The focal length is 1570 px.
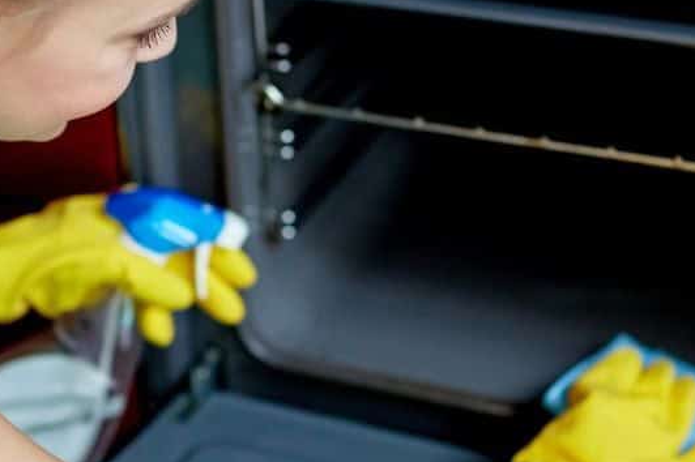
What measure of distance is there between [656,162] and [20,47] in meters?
0.54

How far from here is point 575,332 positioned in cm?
142

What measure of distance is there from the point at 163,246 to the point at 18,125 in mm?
393

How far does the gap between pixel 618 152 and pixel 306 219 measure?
14.6 inches

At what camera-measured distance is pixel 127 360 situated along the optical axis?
1.42m

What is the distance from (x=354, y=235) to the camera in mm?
1538

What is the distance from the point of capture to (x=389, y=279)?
1.49m

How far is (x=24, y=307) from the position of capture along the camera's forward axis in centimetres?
133

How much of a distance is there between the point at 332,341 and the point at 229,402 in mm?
108

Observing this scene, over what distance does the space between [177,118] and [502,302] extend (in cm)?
38

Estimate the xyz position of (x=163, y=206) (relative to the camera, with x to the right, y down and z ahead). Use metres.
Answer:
(-0.15, -0.02, 1.25)

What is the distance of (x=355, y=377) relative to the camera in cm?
132

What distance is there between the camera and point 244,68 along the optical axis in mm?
1252

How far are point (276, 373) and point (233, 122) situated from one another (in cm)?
23

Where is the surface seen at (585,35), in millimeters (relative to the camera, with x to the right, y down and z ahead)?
(236, -194, 1569)

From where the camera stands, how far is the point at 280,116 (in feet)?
4.39

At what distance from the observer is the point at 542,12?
3.68 ft

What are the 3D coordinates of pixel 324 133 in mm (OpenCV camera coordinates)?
(-22, -92, 1482)
